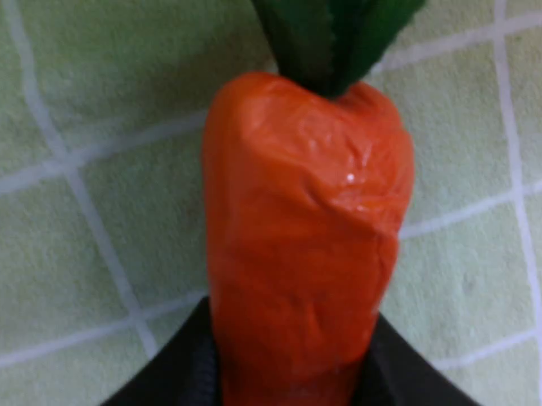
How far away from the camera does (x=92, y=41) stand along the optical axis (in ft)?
0.32

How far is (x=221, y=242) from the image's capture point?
7.7 cm

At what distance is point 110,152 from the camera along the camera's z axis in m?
0.10

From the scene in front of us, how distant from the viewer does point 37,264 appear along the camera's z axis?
106mm

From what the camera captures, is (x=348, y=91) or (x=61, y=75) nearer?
(x=348, y=91)

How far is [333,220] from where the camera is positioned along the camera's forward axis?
72mm

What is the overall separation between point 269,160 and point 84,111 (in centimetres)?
4.8

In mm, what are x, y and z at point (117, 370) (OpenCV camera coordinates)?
(-35, 38, 116)

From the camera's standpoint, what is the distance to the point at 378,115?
76 millimetres

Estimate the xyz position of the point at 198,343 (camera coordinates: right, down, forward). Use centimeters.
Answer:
(-1.3, 2.5, 9.2)

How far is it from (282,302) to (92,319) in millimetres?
54

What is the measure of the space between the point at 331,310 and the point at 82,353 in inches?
2.51

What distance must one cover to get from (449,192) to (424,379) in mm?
52

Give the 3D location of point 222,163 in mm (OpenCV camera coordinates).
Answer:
(-7, -6, 72)

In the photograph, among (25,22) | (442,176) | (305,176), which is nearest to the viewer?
(305,176)

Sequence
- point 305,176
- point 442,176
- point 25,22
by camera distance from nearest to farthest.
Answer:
point 305,176, point 25,22, point 442,176

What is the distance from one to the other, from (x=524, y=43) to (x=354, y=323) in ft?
0.25

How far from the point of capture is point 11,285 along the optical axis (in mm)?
106

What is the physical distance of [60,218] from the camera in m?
0.10

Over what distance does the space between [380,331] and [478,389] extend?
5.8cm

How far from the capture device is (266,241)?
7.4cm

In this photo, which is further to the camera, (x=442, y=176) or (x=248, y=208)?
(x=442, y=176)

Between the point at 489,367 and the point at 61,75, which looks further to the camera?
the point at 489,367
